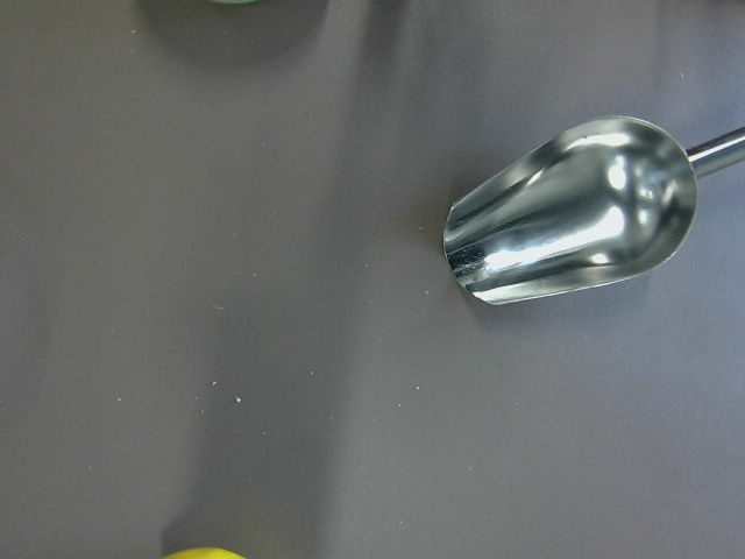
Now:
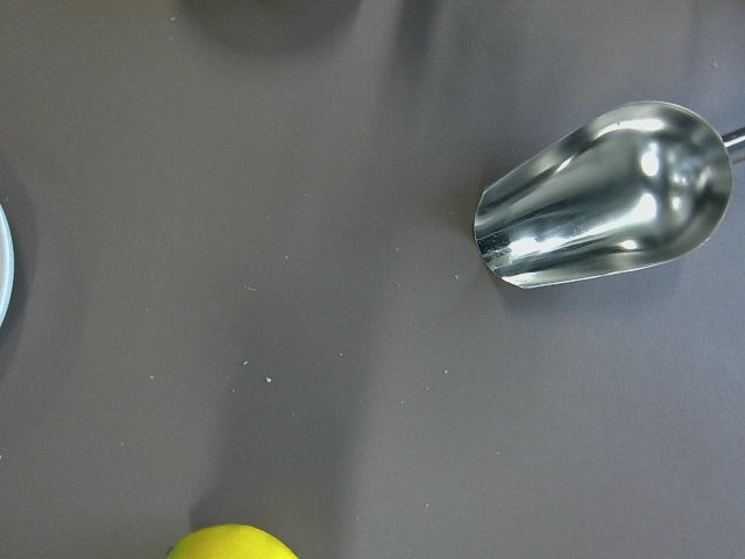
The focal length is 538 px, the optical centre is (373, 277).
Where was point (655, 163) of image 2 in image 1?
[622, 177]
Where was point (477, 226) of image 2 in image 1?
[447, 241]
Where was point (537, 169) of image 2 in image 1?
[507, 183]
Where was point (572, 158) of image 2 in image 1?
[542, 171]
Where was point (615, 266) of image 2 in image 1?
[584, 280]
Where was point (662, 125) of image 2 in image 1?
[628, 139]
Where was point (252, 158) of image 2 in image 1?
[218, 174]
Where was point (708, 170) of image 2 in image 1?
[673, 184]
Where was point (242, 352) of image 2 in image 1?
[211, 372]
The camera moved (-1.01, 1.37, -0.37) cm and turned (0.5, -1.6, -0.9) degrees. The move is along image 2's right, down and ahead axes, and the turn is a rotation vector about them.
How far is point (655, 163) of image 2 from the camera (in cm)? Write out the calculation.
In image 1: (622, 177)
Lens distortion: small
Without the rotation = (622, 177) rotated by (-0.5, 1.6, 0.9) degrees = (642, 185)
Disparity in y = 185 - 163 = 22 px
Pixels from centre = 185 - 277 = -92 px
Depth = (focal length × move down - pixels from centre × move ahead) / disparity = (538 × 1.37 - (-92) × (-0.37)) / 22 = (737.06 - 34.04) / 22 = 703.02 / 22 = 32.0 cm
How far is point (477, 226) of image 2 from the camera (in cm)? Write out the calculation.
In image 1: (447, 241)
Lens distortion: small
Without the rotation = (447, 241) rotated by (-0.5, 1.6, 0.9) degrees = (463, 247)
Disparity in y = 247 - 226 = 21 px
Pixels from centre = 247 - 277 = -30 px
Depth = (focal length × move down - pixels from centre × move ahead) / disparity = (538 × 1.37 - (-30) × (-0.37)) / 21 = (737.06 - 11.1) / 21 = 725.96 / 21 = 34.6 cm
